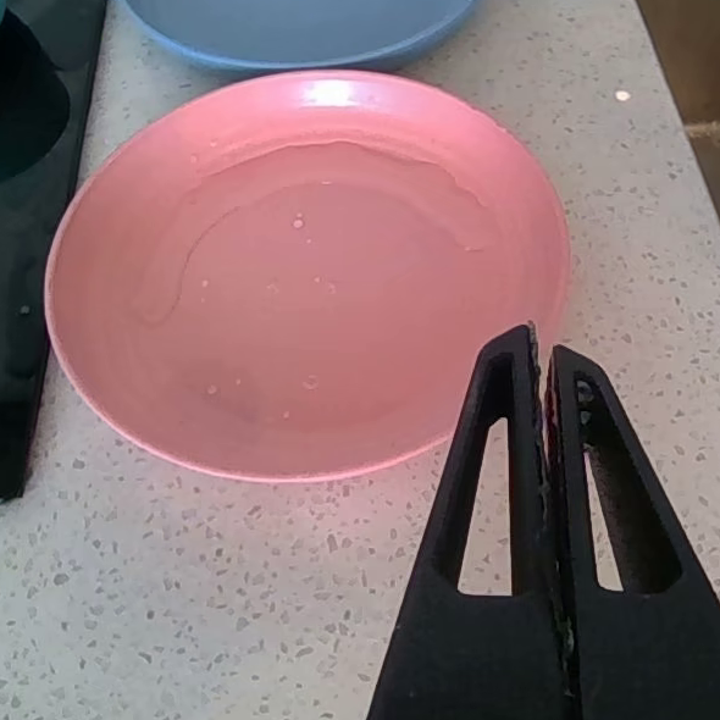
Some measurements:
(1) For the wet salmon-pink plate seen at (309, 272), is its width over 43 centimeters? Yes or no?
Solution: No
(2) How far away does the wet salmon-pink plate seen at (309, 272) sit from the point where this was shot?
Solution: Approx. 13.1 inches
